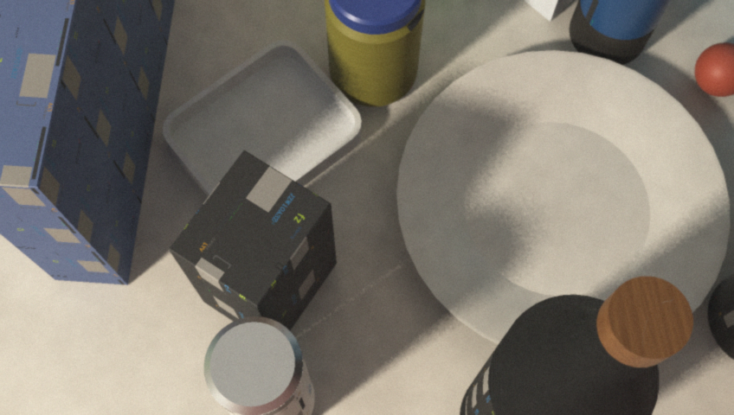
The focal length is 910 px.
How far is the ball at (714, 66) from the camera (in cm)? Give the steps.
Real size ≈ 3.7 cm
Endpoints: (714, 44), (714, 95)
Size in pixels = 95 - 44 = 51 px
Distance from the camera = focal length · real size / size in pixels = 910 · 3.7 / 51 = 66.0 cm
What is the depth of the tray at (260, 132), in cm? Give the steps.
Real size ≈ 12.3 cm
Endpoints: (194, 179), (333, 82)
Size in pixels = √((333 - 194)² + (179 - 82)²) = 169 px
Distance from the camera = focal length · real size / size in pixels = 910 · 12.3 / 169 = 66.2 cm
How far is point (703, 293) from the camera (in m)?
0.612
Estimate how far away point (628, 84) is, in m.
0.669
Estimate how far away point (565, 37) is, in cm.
70.6
